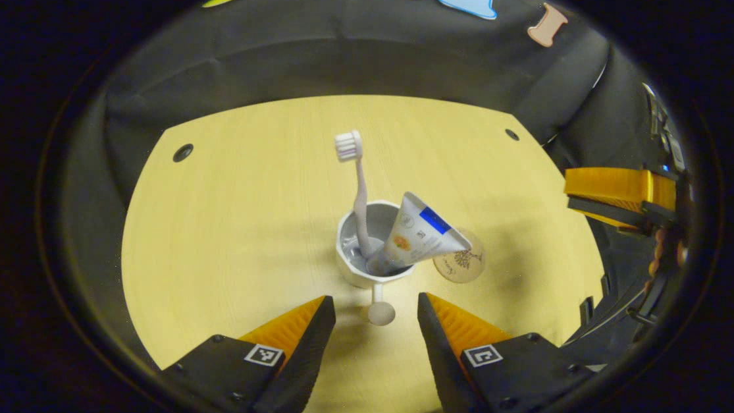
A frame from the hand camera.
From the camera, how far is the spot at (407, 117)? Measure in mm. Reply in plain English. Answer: The spot at (407, 117) sits 492 millimeters from the camera.
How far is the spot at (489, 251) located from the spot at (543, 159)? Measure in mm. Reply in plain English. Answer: From the spot at (489, 251) to the spot at (543, 159) it is 521 millimeters.
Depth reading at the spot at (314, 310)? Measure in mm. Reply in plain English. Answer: The scene depth at the spot at (314, 310) is 119 millimeters.
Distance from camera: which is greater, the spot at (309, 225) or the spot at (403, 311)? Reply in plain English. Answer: Of the spot at (309, 225) and the spot at (403, 311), the one sitting further away is the spot at (309, 225).
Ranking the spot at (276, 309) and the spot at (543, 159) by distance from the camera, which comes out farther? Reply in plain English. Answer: Of the spot at (276, 309) and the spot at (543, 159), the camera is farther from the spot at (543, 159).
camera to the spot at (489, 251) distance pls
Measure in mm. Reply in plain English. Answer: From the viewpoint of this photo, the spot at (489, 251) is 323 millimeters away.
